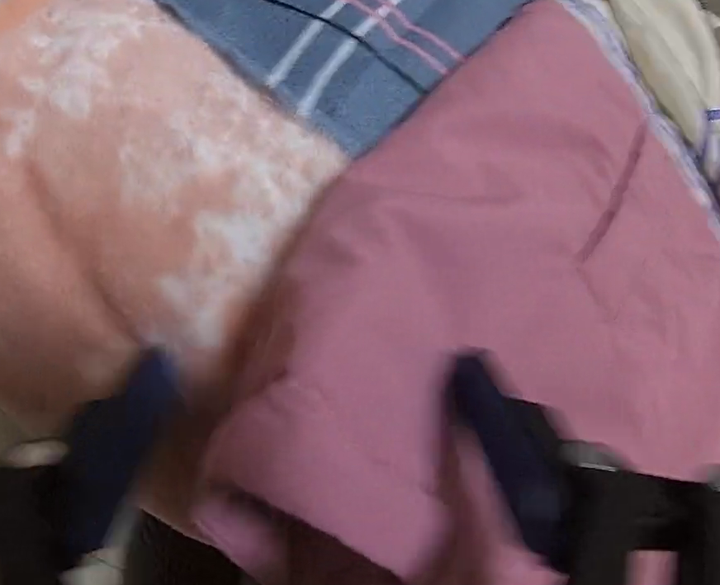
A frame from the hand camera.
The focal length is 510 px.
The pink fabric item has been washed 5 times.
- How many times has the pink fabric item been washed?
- 5 times
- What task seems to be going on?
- A gripper seems to be handling pieces of cloth, perhaps to pick up or sort them.
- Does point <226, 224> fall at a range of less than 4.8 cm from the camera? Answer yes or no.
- No
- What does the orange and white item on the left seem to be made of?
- Soft, fuzzy fabric
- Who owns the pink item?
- The photo doesn't show who owns it, so I can't tell.
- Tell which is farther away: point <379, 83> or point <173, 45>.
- Point <379, 83>
